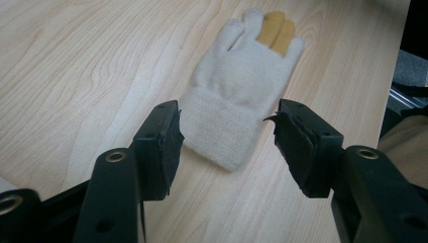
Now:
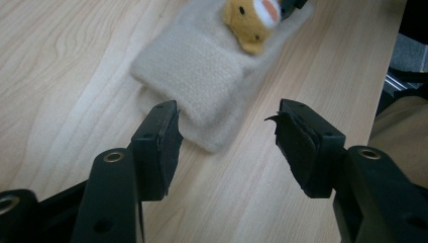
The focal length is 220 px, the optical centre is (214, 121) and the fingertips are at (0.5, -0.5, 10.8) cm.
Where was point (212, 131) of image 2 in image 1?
[231, 151]
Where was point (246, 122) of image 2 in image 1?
[260, 142]
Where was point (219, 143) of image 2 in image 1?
[237, 163]
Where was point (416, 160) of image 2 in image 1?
[423, 178]
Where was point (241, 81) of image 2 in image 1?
[254, 103]
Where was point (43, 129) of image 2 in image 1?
[82, 150]
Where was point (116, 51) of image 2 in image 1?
[143, 79]
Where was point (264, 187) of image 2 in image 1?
[279, 203]
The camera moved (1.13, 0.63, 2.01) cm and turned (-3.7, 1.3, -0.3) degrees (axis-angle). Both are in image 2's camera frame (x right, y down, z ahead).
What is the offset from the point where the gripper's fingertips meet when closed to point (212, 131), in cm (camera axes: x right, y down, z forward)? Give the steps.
Match in image 1: (231, 151)
Lens distortion: small
Corrected for the turn = (231, 151) rotated by (3.7, -1.3, 0.3) degrees = (226, 137)
Shift in x = 226 - 212 = 14 px
Pixels from centre = 226 - 214 = 12 px
Depth = (focal length * move right - pixels from centre * move ahead) / shift = (220 * 1.13 - 12 * 2.01) / 14 = (248.6 - 24.12) / 14 = 224.48 / 14 = 16.0 cm
Right of the camera = (x - centre x) * depth / focal length = (212 - 214) * 16.0 / 220 = -0.1 cm
Down from the camera = (y - centre y) * depth / focal length = (131 - 121) * 16.0 / 220 = 0.7 cm
From the fingertips = (right, down, depth) - fingertips = (-0.1, 0.7, 16.0) - (0.5, -0.5, 10.8) = (-0.6, 1.2, 5.2) cm
Between the fingers? no
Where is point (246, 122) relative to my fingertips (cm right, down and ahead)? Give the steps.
Match in image 1: (260, 142)
Lens distortion: small
Corrected for the turn = (260, 142) rotated by (3.7, -1.3, 0.3) degrees = (255, 128)
Shift in x = 255 - 246 = 9 px, too small to triangulate
Depth by eye ≈ 19.3 cm
Right of the camera = (x - centre x) * depth / focal length = (246 - 214) * 19.3 / 220 = 2.8 cm
Down from the camera = (y - centre y) * depth / focal length = (122 - 121) * 19.3 / 220 = 0.1 cm
From the fingertips = (right, down, depth) - fingertips = (2.8, 0.1, 19.3) - (0.5, -0.5, 10.8) = (2.3, 0.6, 8.5) cm
Between the fingers? no
